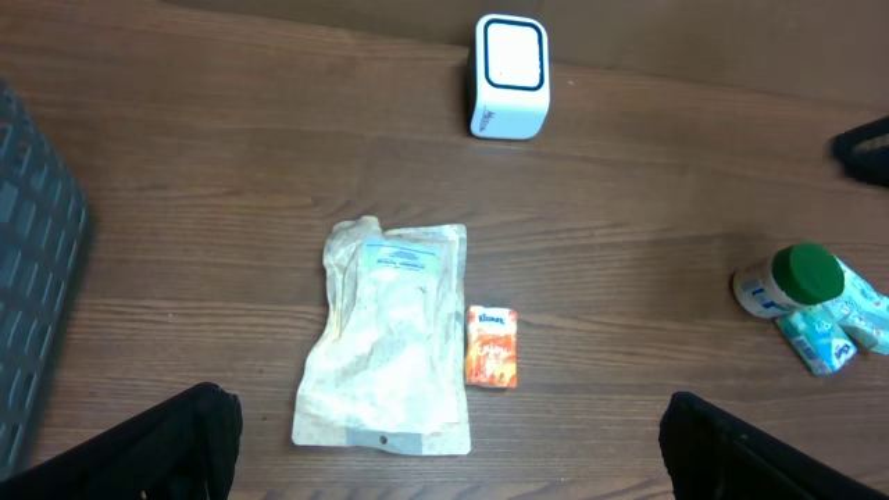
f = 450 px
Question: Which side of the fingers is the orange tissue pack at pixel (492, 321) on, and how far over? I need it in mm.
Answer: 45 mm right, more or less.

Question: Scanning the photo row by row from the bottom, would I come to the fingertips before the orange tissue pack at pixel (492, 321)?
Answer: Yes.

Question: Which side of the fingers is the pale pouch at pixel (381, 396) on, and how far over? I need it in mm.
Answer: 58 mm left, more or less.

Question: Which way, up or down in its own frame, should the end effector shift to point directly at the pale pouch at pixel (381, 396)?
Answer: You'd move down.

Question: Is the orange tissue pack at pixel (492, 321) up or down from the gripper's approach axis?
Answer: Move down.

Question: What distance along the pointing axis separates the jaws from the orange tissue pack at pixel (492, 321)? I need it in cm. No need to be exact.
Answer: The orange tissue pack at pixel (492, 321): 30 cm.

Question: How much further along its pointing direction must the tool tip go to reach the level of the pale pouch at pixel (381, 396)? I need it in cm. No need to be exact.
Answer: The pale pouch at pixel (381, 396): 23 cm.

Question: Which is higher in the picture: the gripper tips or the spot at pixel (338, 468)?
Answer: The gripper tips are higher in the picture.

